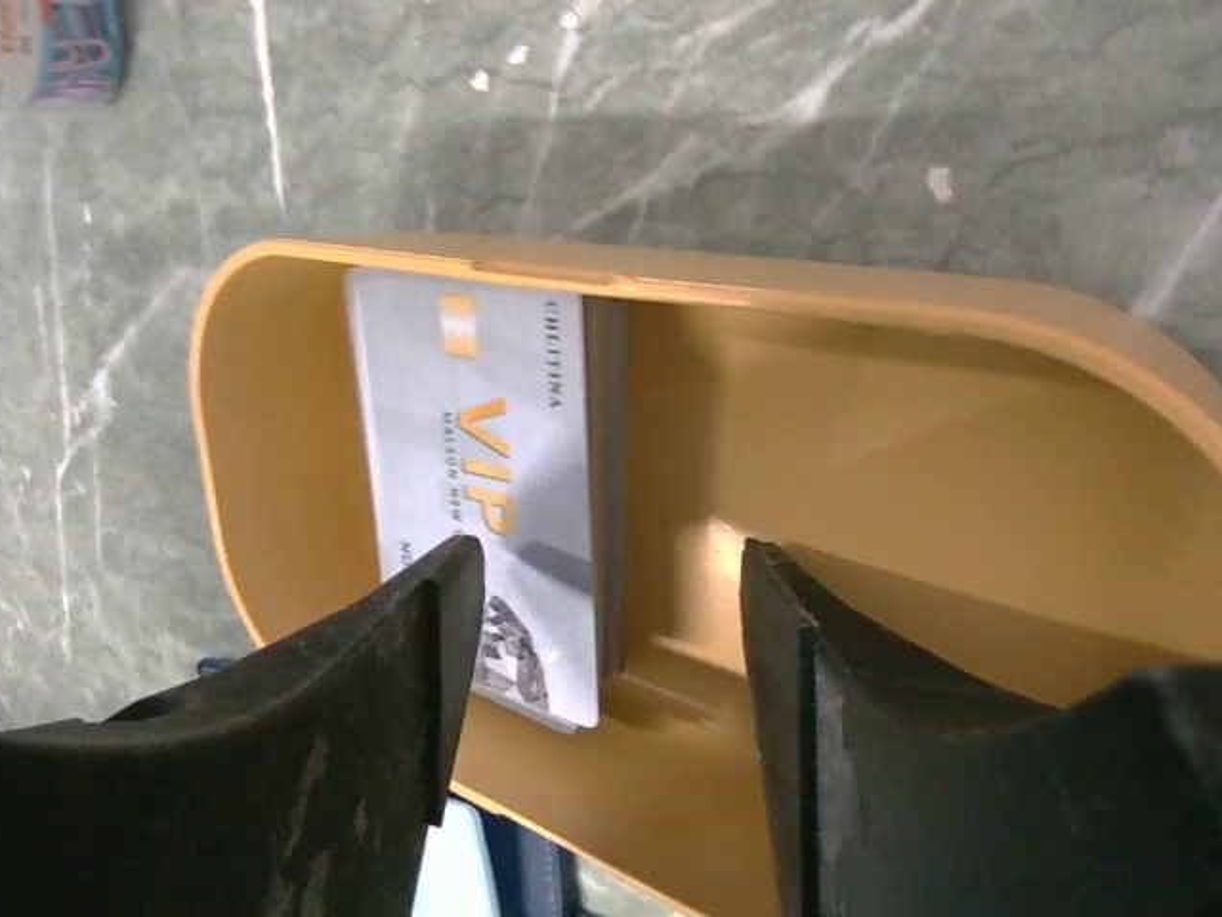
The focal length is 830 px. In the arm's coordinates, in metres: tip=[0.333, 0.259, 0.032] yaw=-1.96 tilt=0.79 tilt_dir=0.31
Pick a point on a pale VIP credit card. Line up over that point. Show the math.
Pale VIP credit card: at (468, 348)
Spot straight below the gripper: (611, 558)
Gap right in the image ≈ -0.026 m
Gap up in the image ≈ 0.037 m
Image right, in the arm's axes = (cos(yaw), sin(yaw)) = (cos(-1.96), sin(-1.96)) = (-0.379, -0.925)
Image up, in the arm's axes = (-sin(yaw), cos(yaw)) = (0.925, -0.379)
Move = gap right · image right + gap up · image up = -0.026 · (-0.379, -0.925) + 0.037 · (0.925, -0.379) = (0.044, 0.010) m
New position = tip + move = (0.333, 0.259) + (0.044, 0.010) = (0.377, 0.269) m
Length of the move = √(0.044² + 0.010²) = 0.045 m
Already lined up (within 0.02 m)? 0.045 ≥ 0.02, so no
